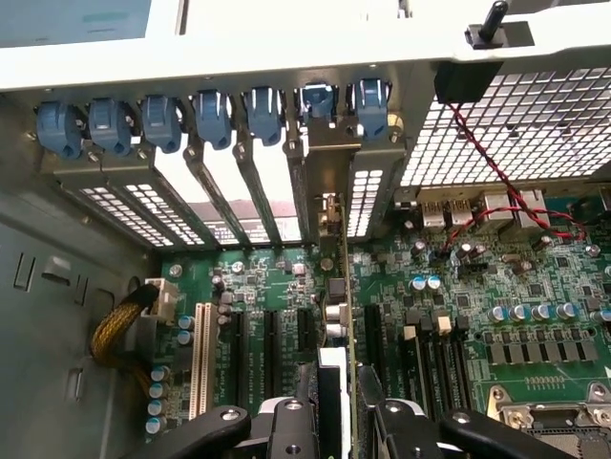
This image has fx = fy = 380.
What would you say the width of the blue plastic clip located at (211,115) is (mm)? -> About 13 millimeters.
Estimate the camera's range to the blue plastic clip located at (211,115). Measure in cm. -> Somewhere near 14.0 centimeters.
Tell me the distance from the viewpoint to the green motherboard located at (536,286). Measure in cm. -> 23.2 centimeters or so.
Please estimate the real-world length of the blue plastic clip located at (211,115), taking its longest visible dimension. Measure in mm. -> Probably 22 millimeters.
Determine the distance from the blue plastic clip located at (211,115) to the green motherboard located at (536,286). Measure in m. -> 0.215 meters or so.
